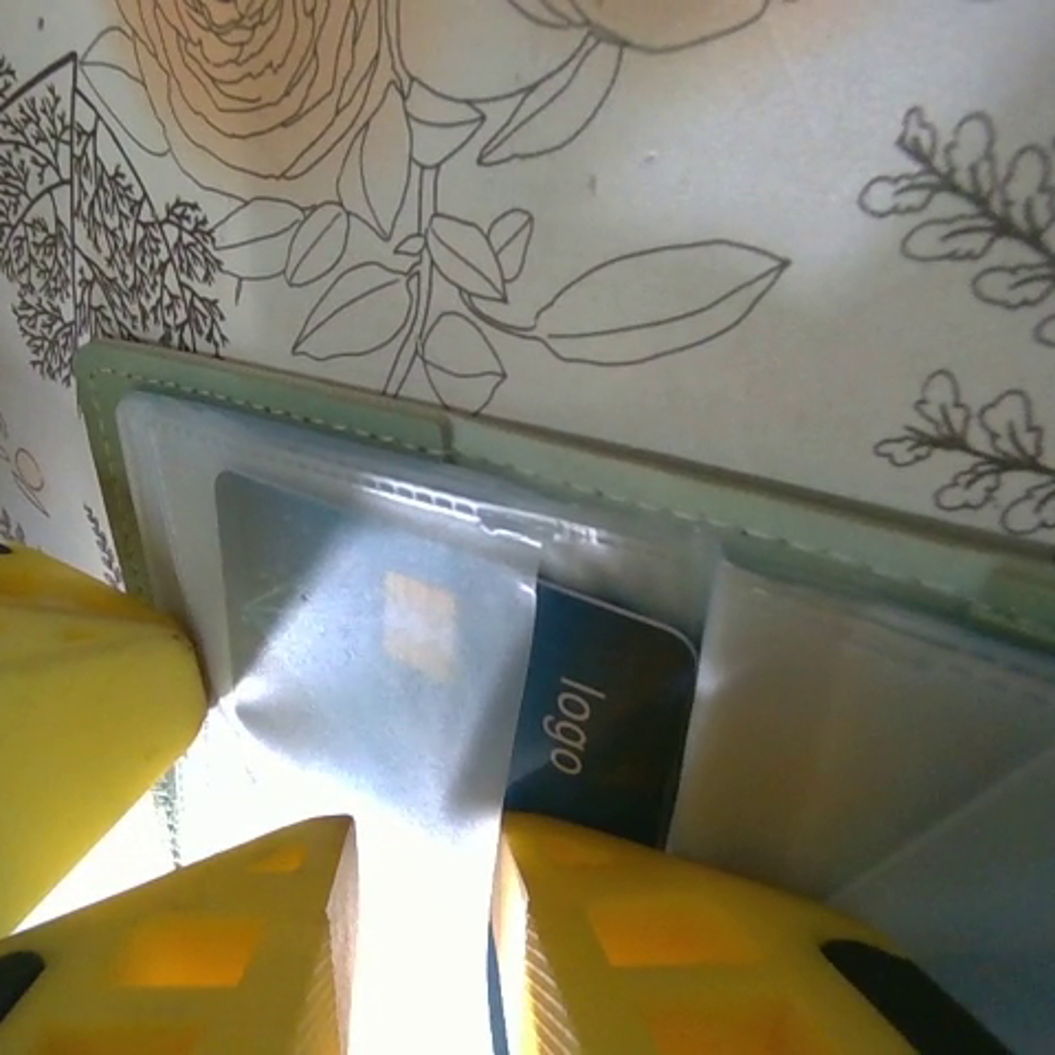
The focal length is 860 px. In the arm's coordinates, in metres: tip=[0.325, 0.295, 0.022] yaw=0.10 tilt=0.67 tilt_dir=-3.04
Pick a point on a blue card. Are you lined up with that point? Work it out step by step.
Blue card: at (609, 693)
Where the gripper would land if it went straight down: (456, 828)
Error right in the picture ≈ 0.017 m
Error up in the picture ≈ 0.025 m
Picture right, in the arm's axes = (cos(yaw), sin(yaw)) = (cos(0.10), sin(0.10)) = (0.995, 0.100)
Picture up, in the arm's axes = (-sin(yaw), cos(yaw)) = (-0.100, 0.995)
Move = error right * picture right + error up * picture up = 0.017 * (0.995, 0.100) + 0.025 * (-0.100, 0.995) = (0.014, 0.027) m
New position = tip + move = (0.325, 0.295) + (0.014, 0.027) = (0.339, 0.322) m
Length of the move = sqrt(0.014^2 + 0.027^2) = 0.030 m
Lined up (within 0.02 m)? 0.030 >= 0.02, so no
